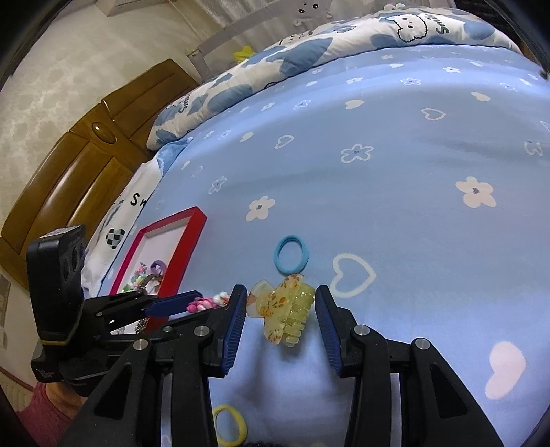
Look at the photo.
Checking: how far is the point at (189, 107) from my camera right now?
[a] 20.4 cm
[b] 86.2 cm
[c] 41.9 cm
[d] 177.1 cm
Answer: [b] 86.2 cm
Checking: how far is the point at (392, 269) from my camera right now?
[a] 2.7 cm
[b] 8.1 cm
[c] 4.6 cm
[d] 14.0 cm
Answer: [d] 14.0 cm
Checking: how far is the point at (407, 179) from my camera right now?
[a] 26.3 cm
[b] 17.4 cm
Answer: [b] 17.4 cm
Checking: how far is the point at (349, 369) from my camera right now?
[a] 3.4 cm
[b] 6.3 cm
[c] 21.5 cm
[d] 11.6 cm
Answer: [b] 6.3 cm
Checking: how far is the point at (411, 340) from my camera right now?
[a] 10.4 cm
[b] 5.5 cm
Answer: [a] 10.4 cm
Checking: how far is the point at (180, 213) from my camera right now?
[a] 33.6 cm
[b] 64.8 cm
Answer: [a] 33.6 cm
